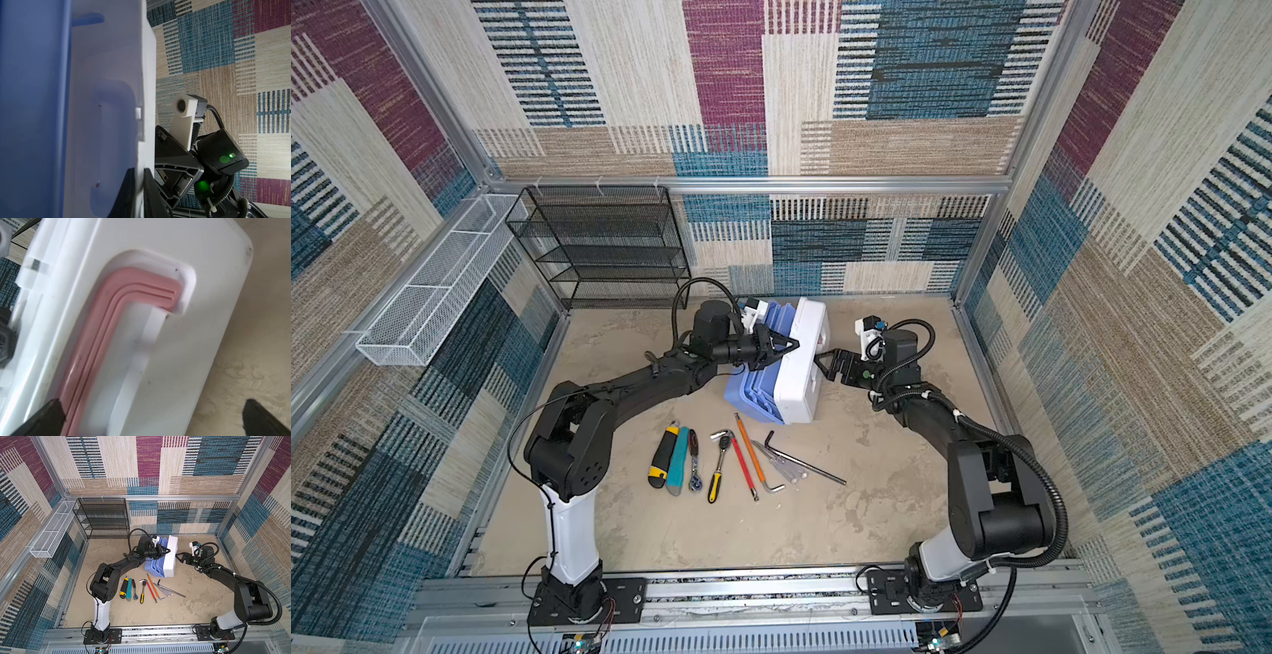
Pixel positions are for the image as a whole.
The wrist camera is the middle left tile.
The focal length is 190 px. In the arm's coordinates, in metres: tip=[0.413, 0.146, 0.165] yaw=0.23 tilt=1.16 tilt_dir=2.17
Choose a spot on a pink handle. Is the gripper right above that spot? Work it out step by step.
Pink handle: pixel (91, 358)
Going straight down, the gripper lands at: (242, 420)
Offset right in the image ≈ -0.024 m
Offset up in the image ≈ 0.026 m
Image right, in the arm's axes = (cos(yaw), sin(yaw)) = (cos(0.23), sin(0.23)) = (0.974, 0.228)
Image up, in the arm's axes = (-sin(yaw), cos(yaw)) = (-0.228, 0.974)
Move = offset right × image right + offset up × image up = -0.024 × (0.974, 0.228) + 0.026 × (-0.228, 0.974) = (-0.029, 0.020) m
New position = tip + move = (0.413, 0.146) + (-0.029, 0.020) = (0.384, 0.166) m
Distance to move = √((-0.029)² + 0.020²) = 0.035 m
Lined up (within 0.02 m)? 0.035 ≥ 0.02, so no
